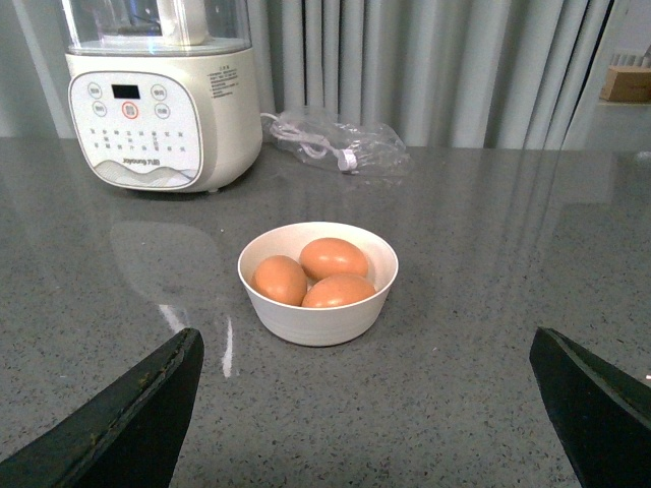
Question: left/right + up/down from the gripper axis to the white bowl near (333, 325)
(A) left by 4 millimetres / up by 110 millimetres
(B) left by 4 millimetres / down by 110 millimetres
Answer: (B)

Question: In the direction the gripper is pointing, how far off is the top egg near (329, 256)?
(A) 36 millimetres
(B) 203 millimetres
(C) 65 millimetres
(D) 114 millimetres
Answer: (B)

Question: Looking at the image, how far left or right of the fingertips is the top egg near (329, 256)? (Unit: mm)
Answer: Left by 6 millimetres.

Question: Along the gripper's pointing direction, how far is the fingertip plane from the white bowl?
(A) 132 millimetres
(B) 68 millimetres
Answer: (A)

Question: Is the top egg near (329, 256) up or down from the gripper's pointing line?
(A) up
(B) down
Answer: (B)

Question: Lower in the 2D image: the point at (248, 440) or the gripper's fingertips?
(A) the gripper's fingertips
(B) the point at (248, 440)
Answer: (B)

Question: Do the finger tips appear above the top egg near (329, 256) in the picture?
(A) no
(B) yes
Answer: (A)

